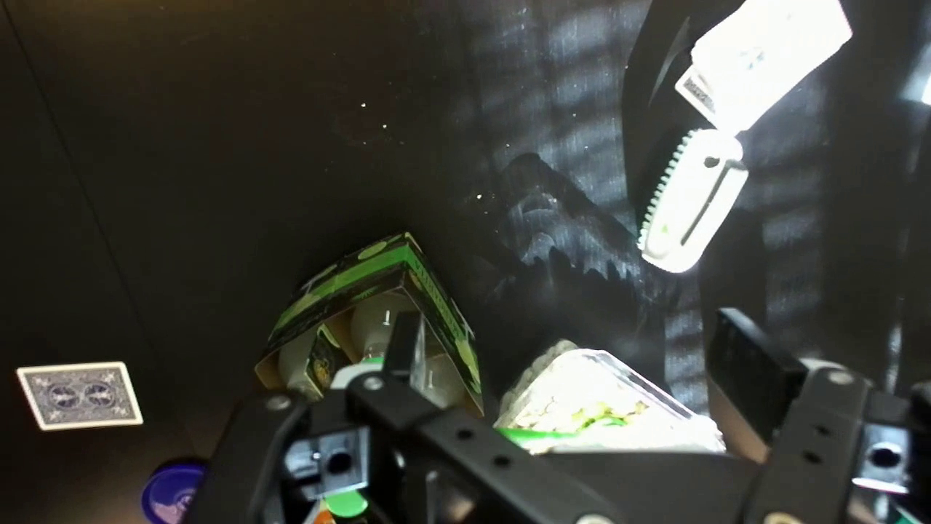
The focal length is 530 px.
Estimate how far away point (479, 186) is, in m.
0.417
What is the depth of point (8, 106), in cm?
38.0
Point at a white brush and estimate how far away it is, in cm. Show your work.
Position in the image: (695, 200)
Endpoints: (656, 266), (726, 135)
Size in the image = sqrt((726 - 656)^2 + (266 - 135)^2) = 149 px
Physical size: about 10.9 cm
Depth = focal length * physical size / size in the image = 530 * 10.9 / 149 = 38.8 cm
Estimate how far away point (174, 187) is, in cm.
40.7
